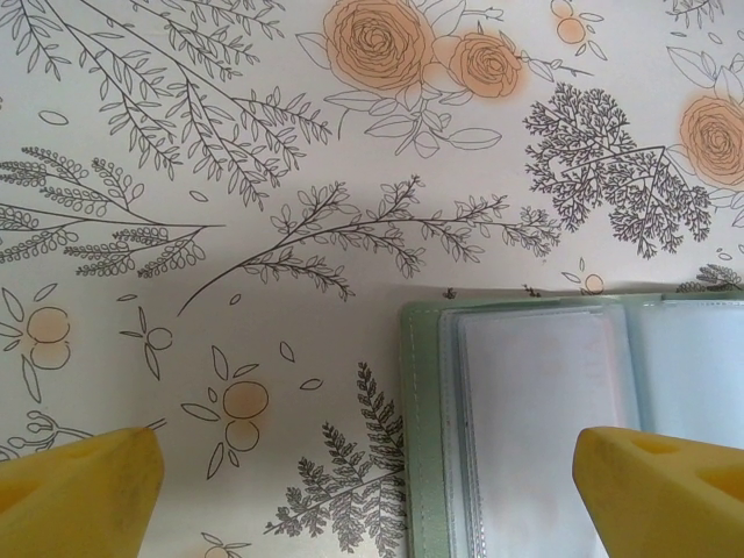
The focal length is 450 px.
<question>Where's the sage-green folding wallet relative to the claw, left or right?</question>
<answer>right</answer>
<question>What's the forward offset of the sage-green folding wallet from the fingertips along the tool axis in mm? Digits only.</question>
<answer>44</answer>
